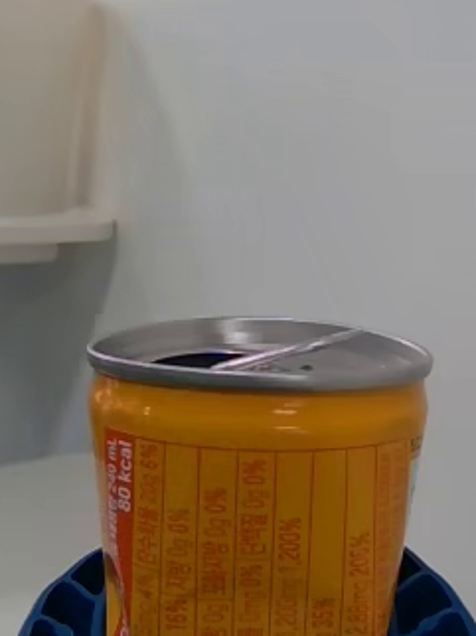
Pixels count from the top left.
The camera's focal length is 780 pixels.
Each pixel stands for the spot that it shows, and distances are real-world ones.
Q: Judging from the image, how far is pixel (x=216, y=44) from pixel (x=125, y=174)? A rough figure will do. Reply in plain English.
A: As the crow flies, pixel (x=216, y=44) to pixel (x=125, y=174) is 200 millimeters.
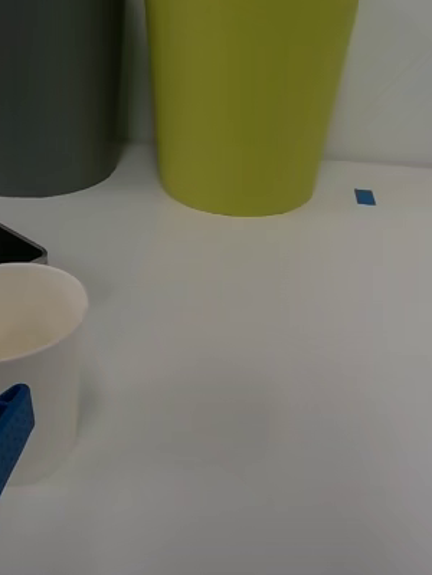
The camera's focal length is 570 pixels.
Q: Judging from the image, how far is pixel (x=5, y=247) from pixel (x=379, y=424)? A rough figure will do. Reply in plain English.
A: As the crow flies, pixel (x=5, y=247) to pixel (x=379, y=424) is 256 millimeters.
